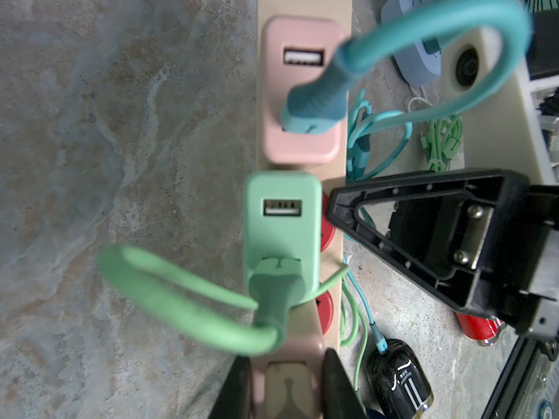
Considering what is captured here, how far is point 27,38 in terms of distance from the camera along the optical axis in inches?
6.65

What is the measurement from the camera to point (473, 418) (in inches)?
12.03

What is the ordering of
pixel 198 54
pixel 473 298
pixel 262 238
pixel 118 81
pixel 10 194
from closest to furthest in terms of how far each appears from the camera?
pixel 262 238, pixel 473 298, pixel 10 194, pixel 118 81, pixel 198 54

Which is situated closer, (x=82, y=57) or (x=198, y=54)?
(x=82, y=57)

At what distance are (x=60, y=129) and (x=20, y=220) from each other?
5.9cm

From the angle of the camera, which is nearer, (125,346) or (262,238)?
(262,238)

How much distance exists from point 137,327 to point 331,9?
21.5cm

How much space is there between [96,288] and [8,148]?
0.097 m

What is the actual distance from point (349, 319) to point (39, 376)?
23.5 cm

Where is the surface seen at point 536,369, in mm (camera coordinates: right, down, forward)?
(377, 220, 356)

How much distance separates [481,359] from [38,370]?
1.477 feet

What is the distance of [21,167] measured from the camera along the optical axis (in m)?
0.163

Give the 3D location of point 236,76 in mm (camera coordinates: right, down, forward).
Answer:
(-36, -106, 219)

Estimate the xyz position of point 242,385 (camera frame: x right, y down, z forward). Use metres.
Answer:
(-0.010, 0.043, 0.066)

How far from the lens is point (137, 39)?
0.192 m

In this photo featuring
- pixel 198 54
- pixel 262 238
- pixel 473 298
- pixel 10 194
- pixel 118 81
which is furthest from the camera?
pixel 198 54

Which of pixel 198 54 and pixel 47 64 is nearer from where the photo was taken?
pixel 47 64

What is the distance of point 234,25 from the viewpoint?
22.1cm

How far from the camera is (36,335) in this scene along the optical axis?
0.161 metres

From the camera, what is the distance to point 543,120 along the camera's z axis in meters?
0.144

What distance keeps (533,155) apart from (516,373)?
375mm

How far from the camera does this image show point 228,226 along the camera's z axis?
0.685ft

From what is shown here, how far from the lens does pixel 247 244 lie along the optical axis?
0.089 metres
